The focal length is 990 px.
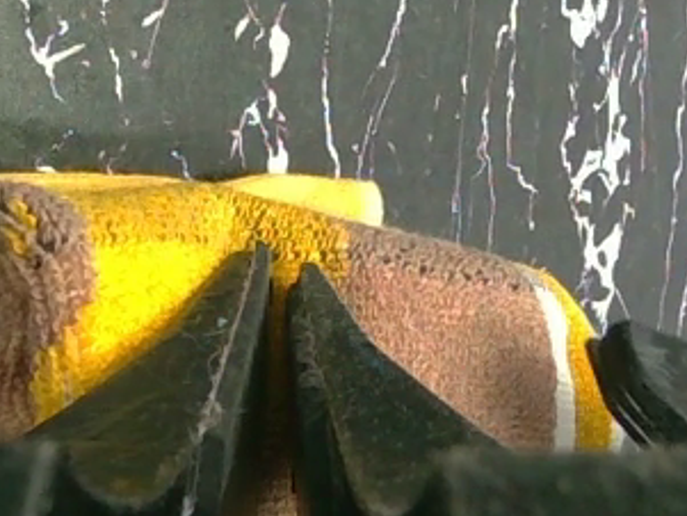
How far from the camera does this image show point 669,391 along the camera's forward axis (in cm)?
15.1

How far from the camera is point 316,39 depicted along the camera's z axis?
0.627 feet

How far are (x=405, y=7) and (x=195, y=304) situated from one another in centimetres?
11.2

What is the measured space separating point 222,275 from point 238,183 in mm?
34

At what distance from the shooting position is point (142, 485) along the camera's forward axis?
7.1cm

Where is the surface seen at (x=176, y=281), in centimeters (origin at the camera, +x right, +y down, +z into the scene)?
(-2.2, 0.3, 12.7)

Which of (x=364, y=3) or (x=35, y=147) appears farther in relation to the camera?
(x=364, y=3)

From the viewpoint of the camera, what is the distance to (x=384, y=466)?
0.077m

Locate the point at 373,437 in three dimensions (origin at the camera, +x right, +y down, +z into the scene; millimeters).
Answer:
(2, 15, 84)

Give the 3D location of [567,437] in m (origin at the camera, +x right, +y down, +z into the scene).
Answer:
(0.038, 0.030, 0.173)

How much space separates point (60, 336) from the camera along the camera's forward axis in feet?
0.363

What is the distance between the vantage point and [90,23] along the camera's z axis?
5.78 inches

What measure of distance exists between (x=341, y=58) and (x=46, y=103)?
0.237 feet

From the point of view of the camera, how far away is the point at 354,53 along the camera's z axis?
0.202 meters

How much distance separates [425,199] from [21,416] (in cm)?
13.9

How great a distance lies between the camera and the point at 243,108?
178mm

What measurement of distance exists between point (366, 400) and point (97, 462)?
0.027 m

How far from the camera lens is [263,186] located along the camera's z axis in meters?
0.167
